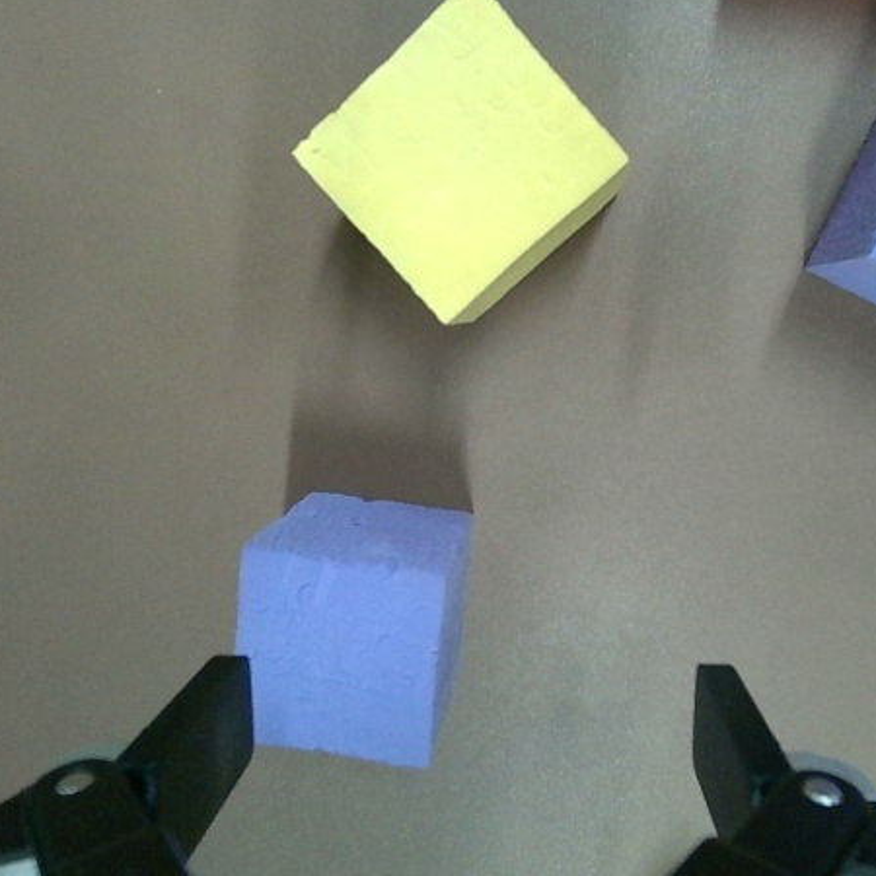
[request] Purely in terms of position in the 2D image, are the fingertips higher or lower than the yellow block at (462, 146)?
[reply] lower
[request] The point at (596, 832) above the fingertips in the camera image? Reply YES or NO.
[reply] NO
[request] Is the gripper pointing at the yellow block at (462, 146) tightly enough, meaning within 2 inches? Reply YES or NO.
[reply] NO
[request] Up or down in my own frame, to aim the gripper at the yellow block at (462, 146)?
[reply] up
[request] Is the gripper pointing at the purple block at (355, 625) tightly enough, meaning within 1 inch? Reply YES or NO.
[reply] NO
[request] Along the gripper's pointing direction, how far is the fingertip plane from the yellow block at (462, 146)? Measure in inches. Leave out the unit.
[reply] 1.4
